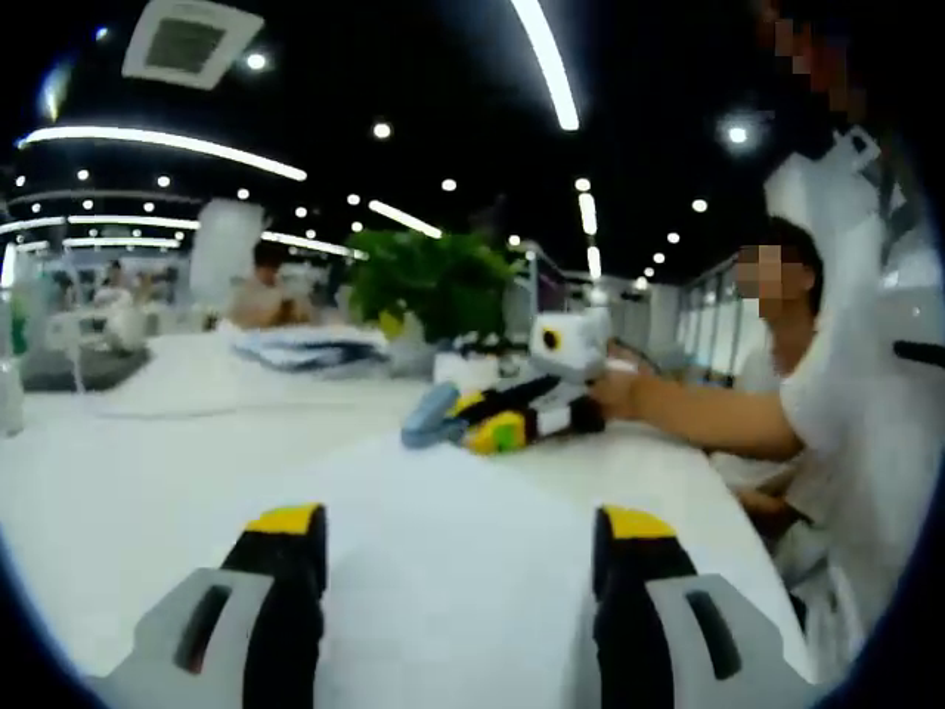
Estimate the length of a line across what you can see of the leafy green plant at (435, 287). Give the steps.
Real size ≈ 27.8 cm
Edge pixels: (352, 287), (505, 287)
Apparent size = 505 − 352 = 153 px
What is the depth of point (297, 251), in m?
4.667
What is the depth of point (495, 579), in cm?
12.6
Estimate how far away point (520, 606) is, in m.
0.109
